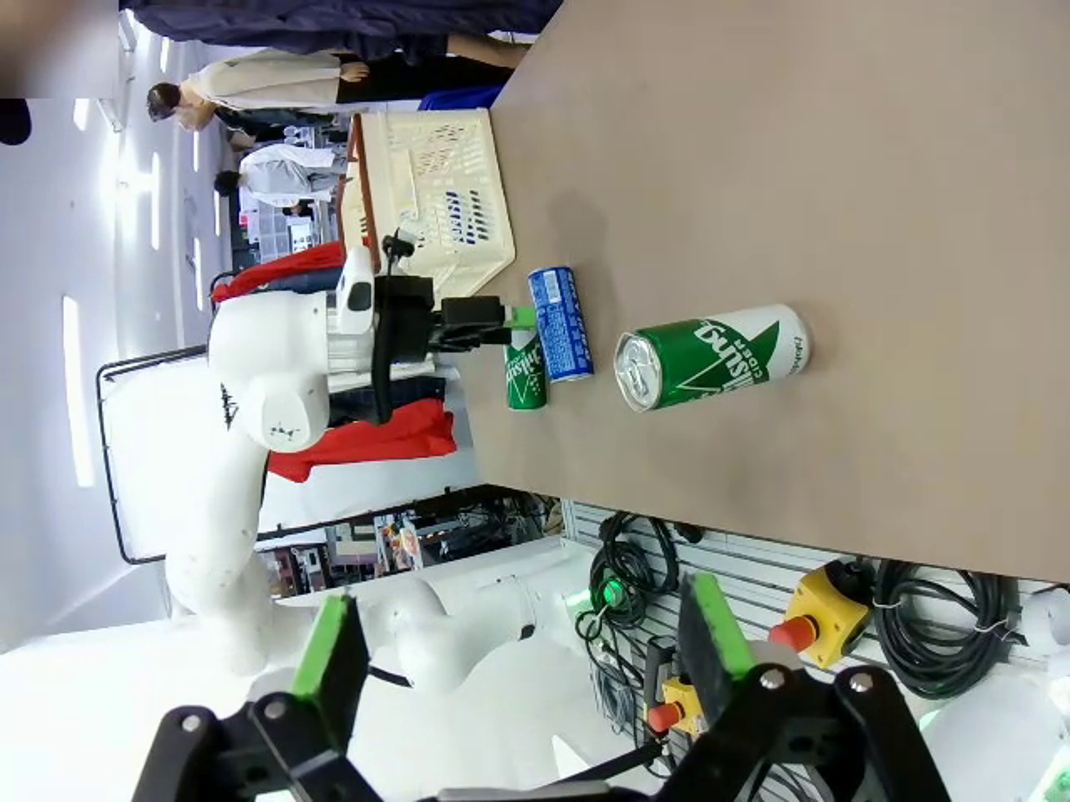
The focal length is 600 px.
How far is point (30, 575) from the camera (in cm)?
192.2
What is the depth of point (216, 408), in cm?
262.9
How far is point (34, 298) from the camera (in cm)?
235.9
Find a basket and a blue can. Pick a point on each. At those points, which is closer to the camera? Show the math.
Basket: at (432, 174), depth: about 80.6 cm
Blue can: at (562, 333), depth: about 67.8 cm
Comparison: 67.8 < 80.6
Answer: blue can
